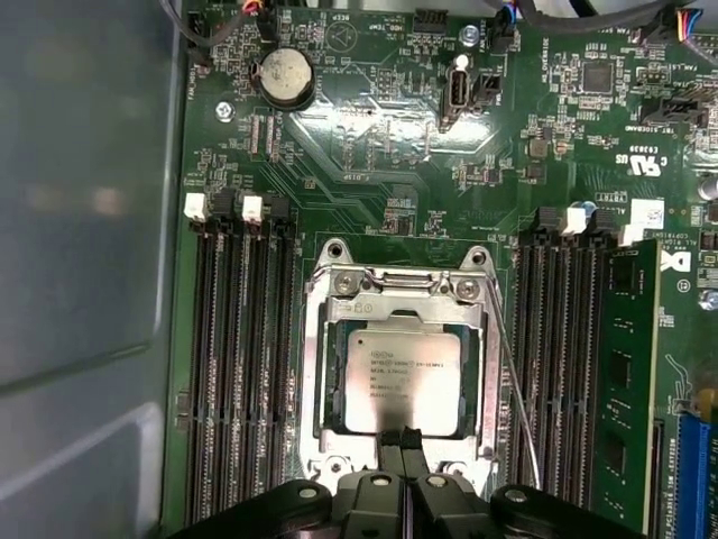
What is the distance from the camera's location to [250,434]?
0.561 ft

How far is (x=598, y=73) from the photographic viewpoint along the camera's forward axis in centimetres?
17.4

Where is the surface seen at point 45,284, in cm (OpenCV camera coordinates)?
(-7.5, 0.2, 10.5)

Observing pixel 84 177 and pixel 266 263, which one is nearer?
pixel 84 177

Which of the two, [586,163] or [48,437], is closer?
[48,437]

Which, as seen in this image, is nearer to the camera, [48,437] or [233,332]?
[48,437]

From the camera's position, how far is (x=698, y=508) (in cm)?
16.6

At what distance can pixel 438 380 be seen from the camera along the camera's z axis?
6.50 inches

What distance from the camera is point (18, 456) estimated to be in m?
0.100

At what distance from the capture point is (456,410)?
166 mm

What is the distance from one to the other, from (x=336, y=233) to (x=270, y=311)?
0.039m

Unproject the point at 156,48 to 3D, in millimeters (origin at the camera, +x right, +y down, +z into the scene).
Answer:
(-70, -80, 154)

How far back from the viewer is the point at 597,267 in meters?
0.169

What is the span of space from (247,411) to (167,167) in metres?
0.098

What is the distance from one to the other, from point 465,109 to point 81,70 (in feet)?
0.424

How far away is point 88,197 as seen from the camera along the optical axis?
120 mm

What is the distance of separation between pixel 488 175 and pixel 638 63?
0.076 metres

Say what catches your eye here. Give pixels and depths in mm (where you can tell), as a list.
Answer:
- silvery cpu cover (398, 300): 166 mm
- thin wire locking lever (512, 372)
- green memory module (622, 381): 155 mm
